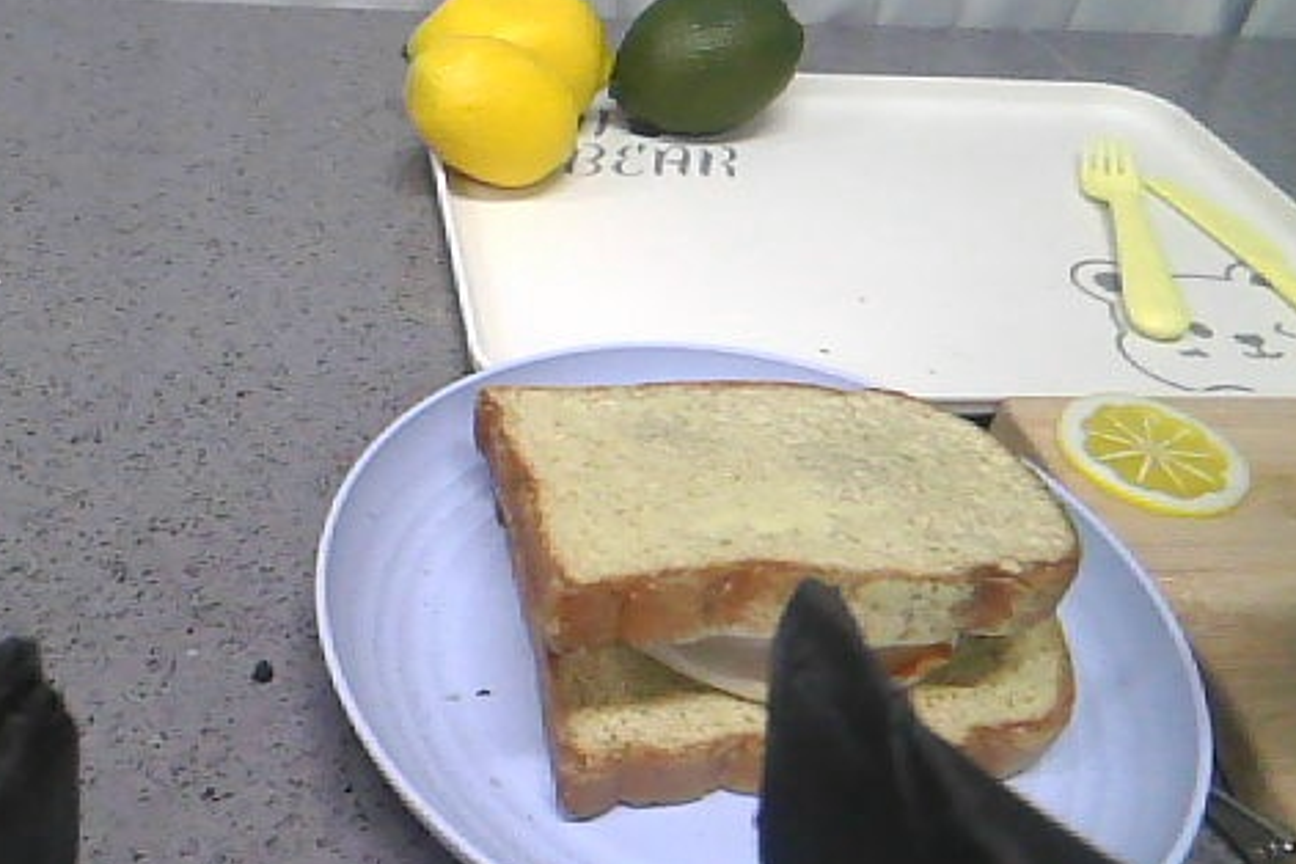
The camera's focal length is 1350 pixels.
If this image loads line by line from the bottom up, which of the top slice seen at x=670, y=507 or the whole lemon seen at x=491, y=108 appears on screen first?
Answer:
The top slice.
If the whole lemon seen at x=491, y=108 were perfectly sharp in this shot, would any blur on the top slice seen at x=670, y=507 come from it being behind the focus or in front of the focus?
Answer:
In front of the focus.
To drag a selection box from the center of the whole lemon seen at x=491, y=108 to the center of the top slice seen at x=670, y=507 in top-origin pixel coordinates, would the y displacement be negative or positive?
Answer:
Positive.
